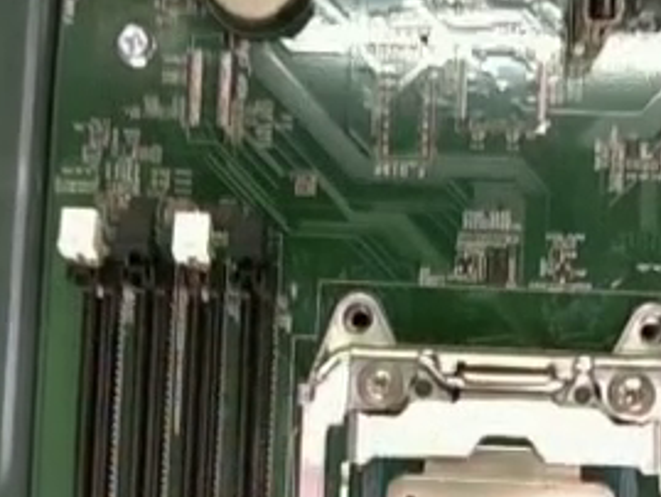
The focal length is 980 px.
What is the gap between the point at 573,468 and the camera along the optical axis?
0.173 metres

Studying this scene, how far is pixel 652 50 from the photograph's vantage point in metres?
0.189

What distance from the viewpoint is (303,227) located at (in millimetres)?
191

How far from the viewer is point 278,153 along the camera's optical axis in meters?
0.193

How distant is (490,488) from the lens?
0.173 metres

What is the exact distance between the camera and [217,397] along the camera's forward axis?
0.185m

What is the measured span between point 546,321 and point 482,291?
1.3 centimetres

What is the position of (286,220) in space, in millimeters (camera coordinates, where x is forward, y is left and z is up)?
(191, 8, 5)

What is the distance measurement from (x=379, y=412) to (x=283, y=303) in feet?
0.094

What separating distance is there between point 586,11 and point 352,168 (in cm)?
5.2

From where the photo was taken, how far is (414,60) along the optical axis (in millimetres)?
193

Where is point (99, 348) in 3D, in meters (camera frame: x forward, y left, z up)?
(0.187, 0.044, -0.019)

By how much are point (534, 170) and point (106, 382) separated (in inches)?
3.60

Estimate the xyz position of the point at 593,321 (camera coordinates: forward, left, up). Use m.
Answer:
(0.183, -0.050, -0.014)

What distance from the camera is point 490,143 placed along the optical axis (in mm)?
190

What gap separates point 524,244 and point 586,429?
0.037 m

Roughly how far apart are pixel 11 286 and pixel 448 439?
87 millimetres

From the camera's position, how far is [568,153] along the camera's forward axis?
7.40 inches
